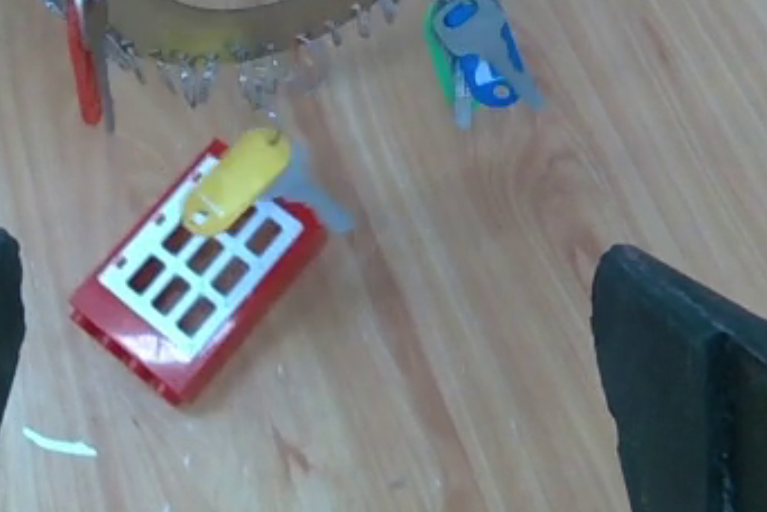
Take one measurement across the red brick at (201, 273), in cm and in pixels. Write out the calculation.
True span ~ 6.5 cm
Edge pixels: (140, 221), (255, 319)
Span in the image = sqrt((255 - 140)**2 + (319 - 221)**2) = 151 px
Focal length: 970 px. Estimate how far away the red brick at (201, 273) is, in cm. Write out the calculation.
Depth = focal length * true span / span in the image = 970 * 6.5 / 151 = 41.8 cm
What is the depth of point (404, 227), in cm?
45.1
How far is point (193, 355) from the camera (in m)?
0.396
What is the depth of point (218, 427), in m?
0.416
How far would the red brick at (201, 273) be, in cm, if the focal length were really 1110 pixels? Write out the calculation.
Depth = focal length * true span / span in the image = 1110 * 6.5 / 151 = 47.8 cm
